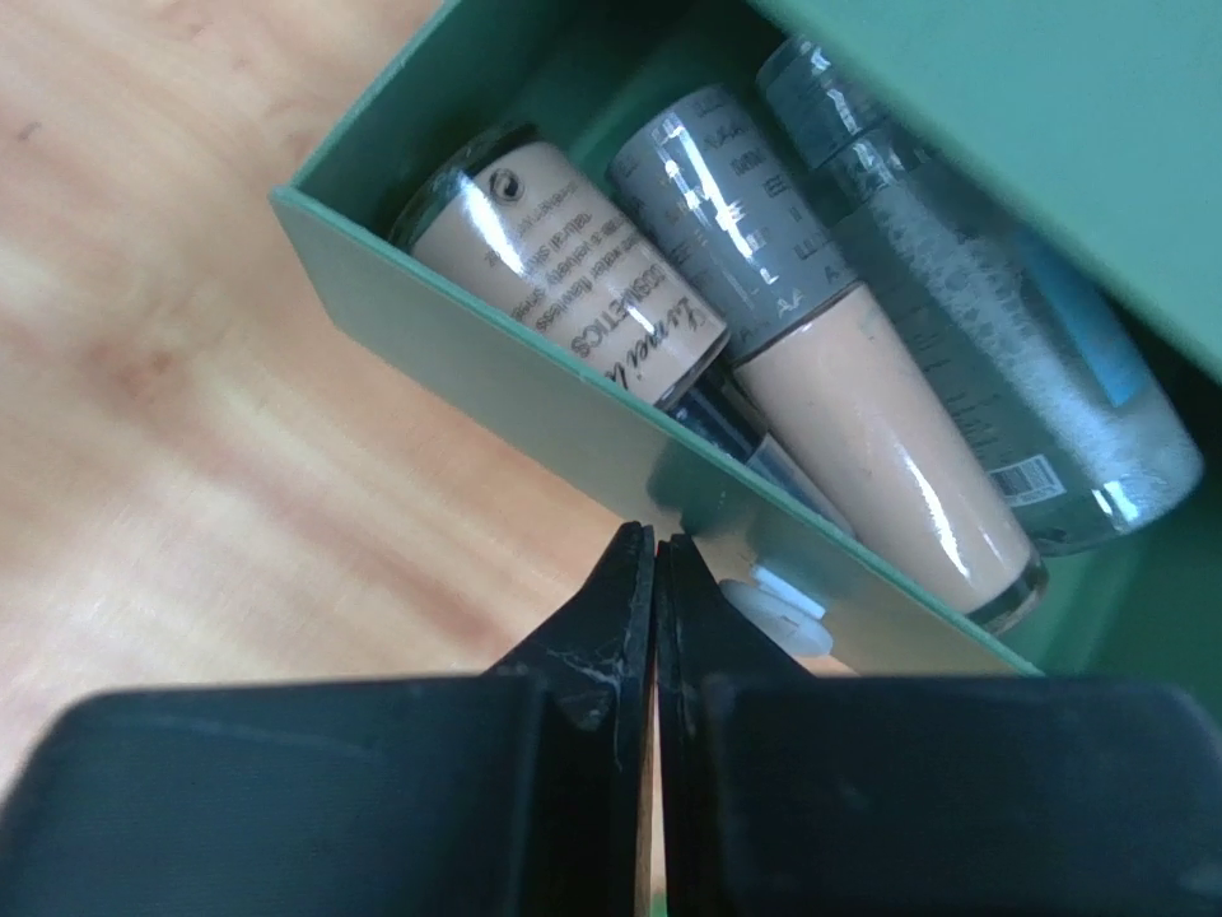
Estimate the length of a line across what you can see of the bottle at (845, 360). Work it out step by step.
Physical size ≈ 3.1 cm
Opposite edges: (765, 414), (892, 329)
Apparent size = √((892 − 765)² + (414 − 329)²) = 153 px
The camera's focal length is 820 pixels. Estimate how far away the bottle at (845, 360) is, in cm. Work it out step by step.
Depth = focal length × physical size / apparent size = 820 × 3.1 / 153 = 16.6 cm
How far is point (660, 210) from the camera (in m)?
0.164
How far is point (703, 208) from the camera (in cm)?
16.1
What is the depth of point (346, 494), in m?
0.289
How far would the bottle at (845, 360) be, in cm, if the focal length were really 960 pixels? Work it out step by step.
Depth = focal length × physical size / apparent size = 960 × 3.1 / 153 = 19.5 cm
